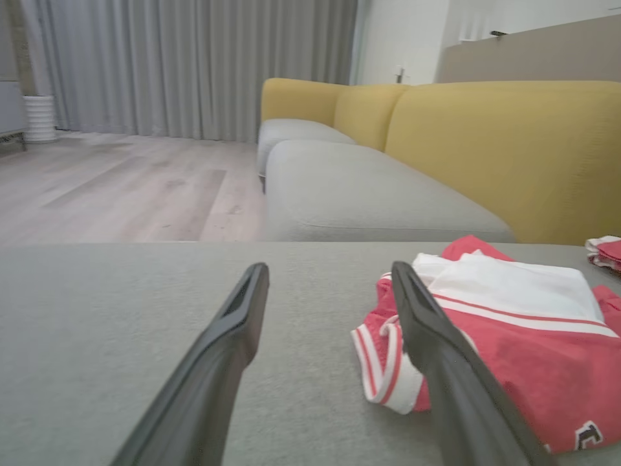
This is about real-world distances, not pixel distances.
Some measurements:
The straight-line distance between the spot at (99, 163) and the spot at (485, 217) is 241.3 centimetres.
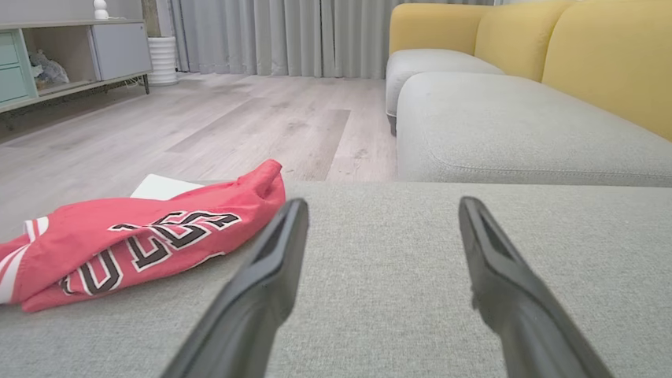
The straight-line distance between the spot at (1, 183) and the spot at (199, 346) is 179.6 centimetres.
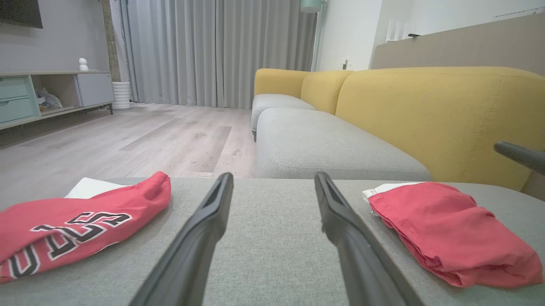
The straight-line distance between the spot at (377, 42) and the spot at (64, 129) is 283.4 centimetres.
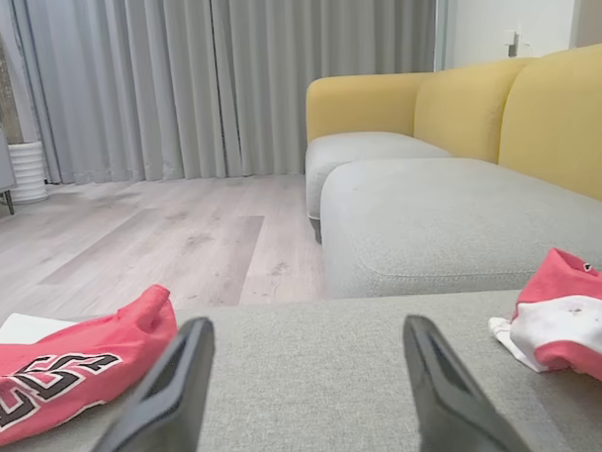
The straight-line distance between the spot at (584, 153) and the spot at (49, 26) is 366.5 centimetres.
